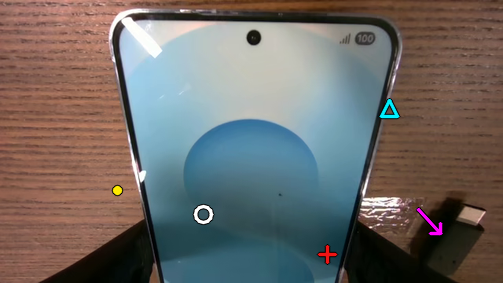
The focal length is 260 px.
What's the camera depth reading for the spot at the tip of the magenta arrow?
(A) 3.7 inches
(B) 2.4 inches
A
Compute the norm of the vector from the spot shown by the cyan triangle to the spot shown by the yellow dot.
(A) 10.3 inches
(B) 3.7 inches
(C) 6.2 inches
B
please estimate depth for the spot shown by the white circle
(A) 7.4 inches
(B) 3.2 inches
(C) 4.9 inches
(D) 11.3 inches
B
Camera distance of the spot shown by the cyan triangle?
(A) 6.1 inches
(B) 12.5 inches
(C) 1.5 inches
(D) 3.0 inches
D
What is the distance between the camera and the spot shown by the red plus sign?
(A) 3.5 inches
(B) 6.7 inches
A
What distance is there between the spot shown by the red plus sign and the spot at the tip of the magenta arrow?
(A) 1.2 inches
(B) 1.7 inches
B
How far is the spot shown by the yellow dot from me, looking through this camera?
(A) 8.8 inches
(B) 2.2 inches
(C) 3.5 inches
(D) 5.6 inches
C
